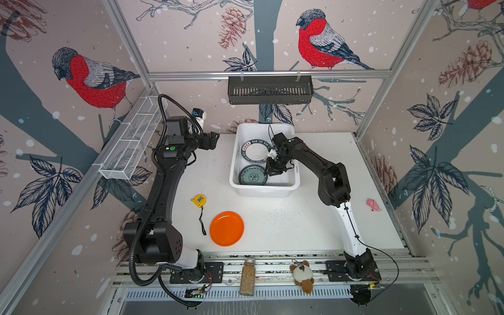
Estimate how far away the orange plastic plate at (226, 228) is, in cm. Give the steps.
Physical size ≈ 15.3 cm
Opposite edges: (211, 221), (241, 236)
Size in the image = sqrt((241 - 211)^2 + (236 - 221)^2) = 34 px
Focal length ≈ 190 px
Depth = focal length * physical size / size in the image = 190 * 15.3 / 34 = 85.5 cm
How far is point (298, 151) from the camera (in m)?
0.740
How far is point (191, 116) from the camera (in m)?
0.666
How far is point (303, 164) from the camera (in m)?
0.742
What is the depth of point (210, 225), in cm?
86.1
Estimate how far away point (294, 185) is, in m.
0.836
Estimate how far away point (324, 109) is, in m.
1.140
